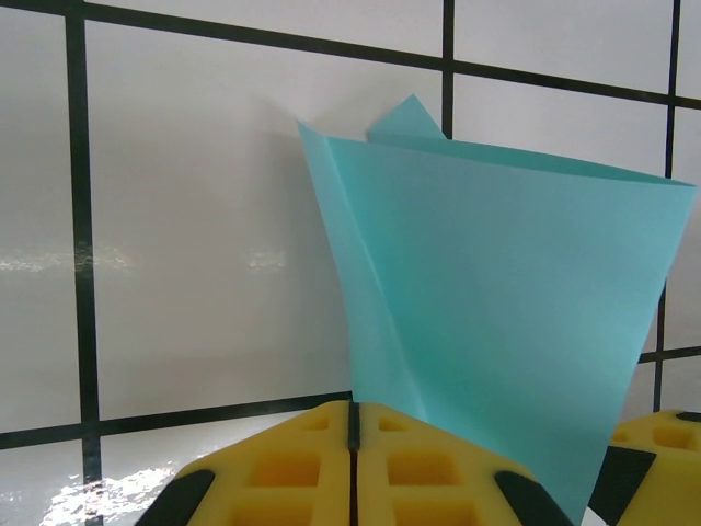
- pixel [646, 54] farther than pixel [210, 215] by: 2 inches.
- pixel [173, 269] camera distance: 4 inches.
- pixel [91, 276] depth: 4 inches.
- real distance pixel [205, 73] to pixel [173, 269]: 2 inches.
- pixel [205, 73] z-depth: 4 inches.
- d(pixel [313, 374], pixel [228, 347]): 1 inch.
